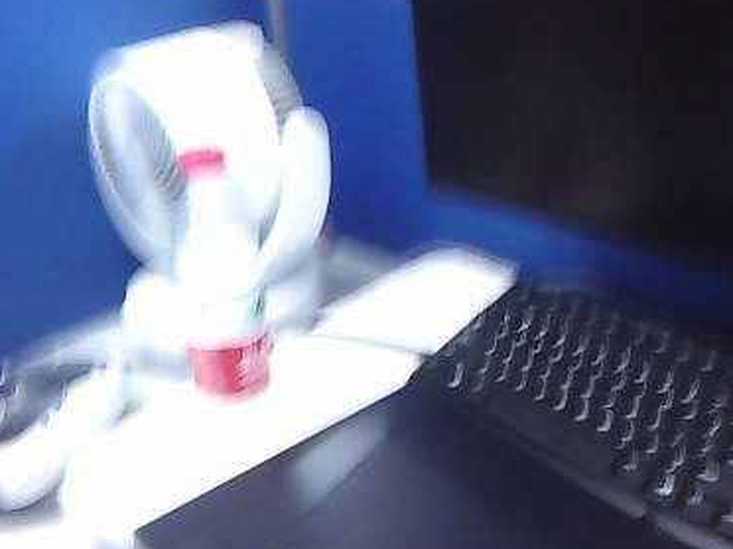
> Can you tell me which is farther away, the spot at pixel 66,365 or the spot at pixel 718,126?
the spot at pixel 66,365
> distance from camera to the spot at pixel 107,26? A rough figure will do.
90 cm
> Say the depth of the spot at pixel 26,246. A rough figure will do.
91 cm
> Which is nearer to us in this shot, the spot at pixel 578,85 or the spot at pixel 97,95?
the spot at pixel 578,85
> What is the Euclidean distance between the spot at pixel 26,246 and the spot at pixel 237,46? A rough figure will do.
29 cm
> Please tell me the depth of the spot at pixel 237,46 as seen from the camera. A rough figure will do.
87 cm
